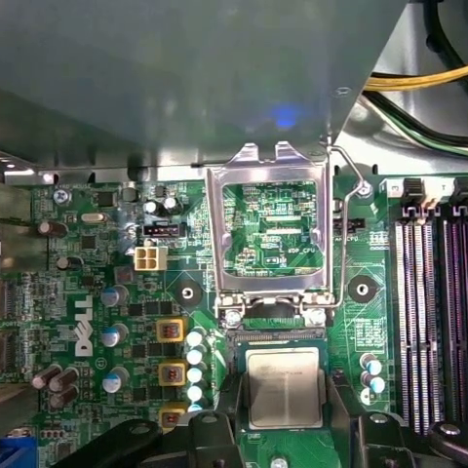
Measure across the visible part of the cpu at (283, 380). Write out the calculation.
Real size ≈ 3.3 cm
Endpoints: (282, 348), (285, 428)
Size in pixels = √((285 − 282)² + (428 − 348)²) = 80 px
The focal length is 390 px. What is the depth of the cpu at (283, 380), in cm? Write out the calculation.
Depth = focal length × real size / size in pixels = 390 × 3.3 / 80 = 16.1 cm
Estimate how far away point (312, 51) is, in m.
0.083
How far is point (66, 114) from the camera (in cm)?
11.6
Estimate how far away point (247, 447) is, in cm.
16.3
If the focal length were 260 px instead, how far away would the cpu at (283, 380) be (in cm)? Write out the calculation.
Depth = focal length × real size / size in pixels = 260 × 3.3 / 80 = 10.7 cm
